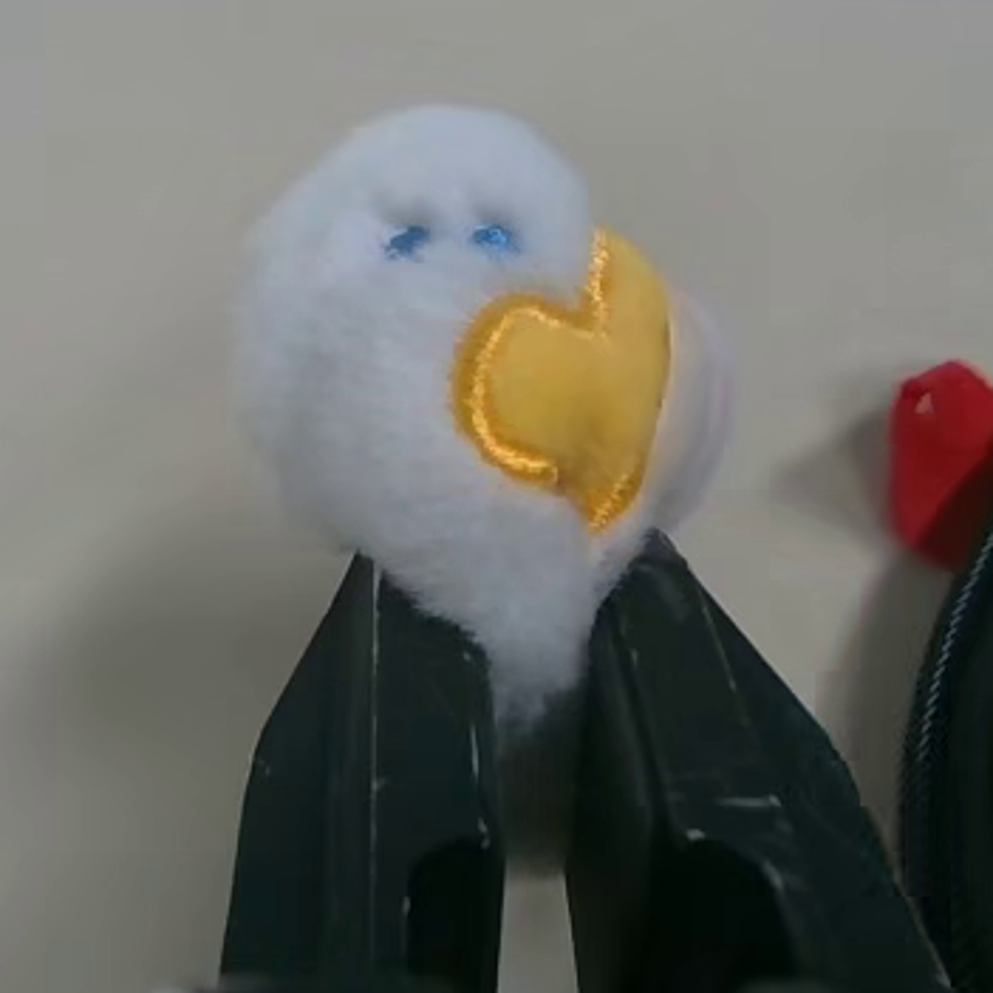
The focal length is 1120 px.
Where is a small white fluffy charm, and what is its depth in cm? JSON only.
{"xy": [465, 380], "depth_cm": 7.6}
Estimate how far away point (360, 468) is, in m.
0.076
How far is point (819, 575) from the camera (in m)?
0.151
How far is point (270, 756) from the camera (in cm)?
6.6
